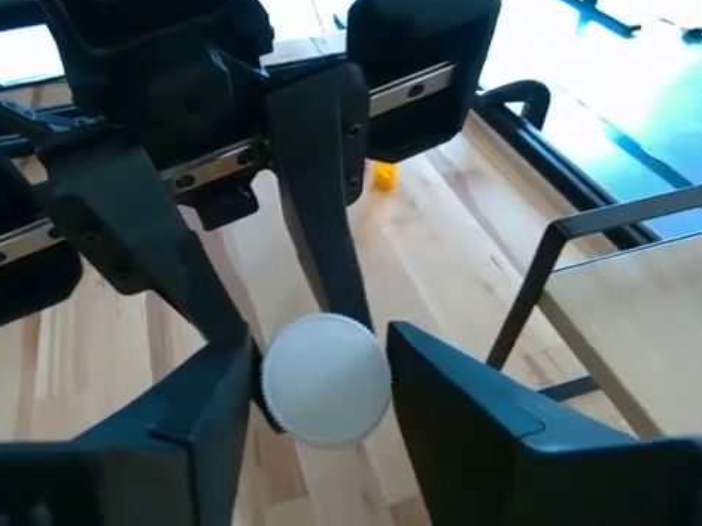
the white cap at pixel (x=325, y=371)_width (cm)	2.5
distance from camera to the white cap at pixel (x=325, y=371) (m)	0.096
